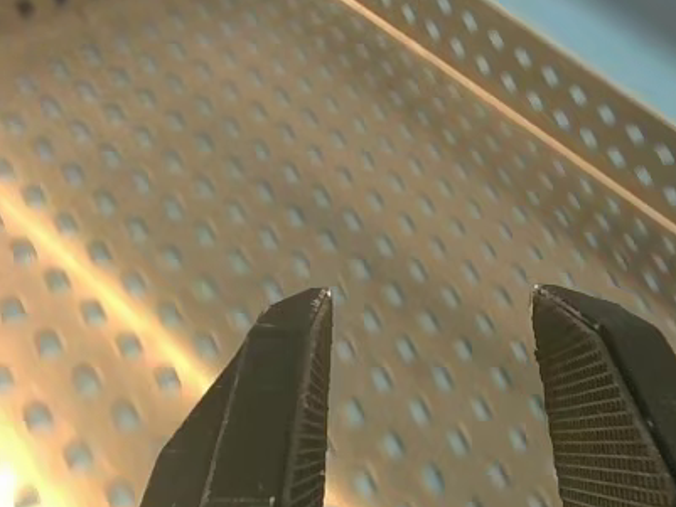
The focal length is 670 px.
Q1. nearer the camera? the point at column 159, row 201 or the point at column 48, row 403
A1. the point at column 48, row 403

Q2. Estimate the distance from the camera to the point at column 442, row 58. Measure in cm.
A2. approximately 34.4 centimeters

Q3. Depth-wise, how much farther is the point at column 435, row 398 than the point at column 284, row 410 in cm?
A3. approximately 15.8 centimeters

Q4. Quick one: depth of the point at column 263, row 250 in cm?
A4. approximately 24.6 centimeters

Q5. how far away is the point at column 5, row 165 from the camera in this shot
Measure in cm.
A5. approximately 23.6 centimeters

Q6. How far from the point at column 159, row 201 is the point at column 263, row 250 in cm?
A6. approximately 4.2 centimeters

